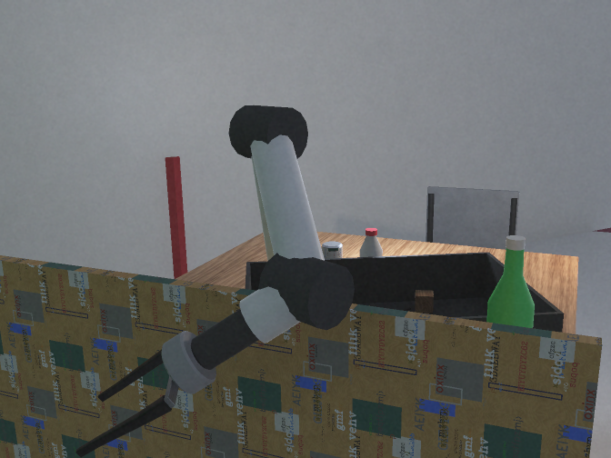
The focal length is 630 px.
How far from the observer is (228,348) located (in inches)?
27.14

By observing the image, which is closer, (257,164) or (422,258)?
(257,164)

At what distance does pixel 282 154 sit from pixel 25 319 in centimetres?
50.3

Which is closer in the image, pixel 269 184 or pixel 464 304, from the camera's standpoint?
pixel 269 184

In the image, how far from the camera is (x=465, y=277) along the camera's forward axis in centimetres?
155.2

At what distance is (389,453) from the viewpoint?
2.560ft

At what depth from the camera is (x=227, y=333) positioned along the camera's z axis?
687mm

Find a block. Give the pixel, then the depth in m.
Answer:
(424, 301), 1.472 m

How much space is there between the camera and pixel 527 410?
2.275 feet

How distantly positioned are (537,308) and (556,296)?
35.7 centimetres

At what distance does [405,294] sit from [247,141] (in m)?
0.85

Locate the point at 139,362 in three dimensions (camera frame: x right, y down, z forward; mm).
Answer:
(-236, 190, 911)

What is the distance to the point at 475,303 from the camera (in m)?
1.53

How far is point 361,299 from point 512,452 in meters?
0.84

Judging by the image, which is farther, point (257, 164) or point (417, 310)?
point (417, 310)

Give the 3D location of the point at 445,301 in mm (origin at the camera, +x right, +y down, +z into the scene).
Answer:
(348, 180, 1550)

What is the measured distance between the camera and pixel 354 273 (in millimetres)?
1527

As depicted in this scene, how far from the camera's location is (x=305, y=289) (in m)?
0.65
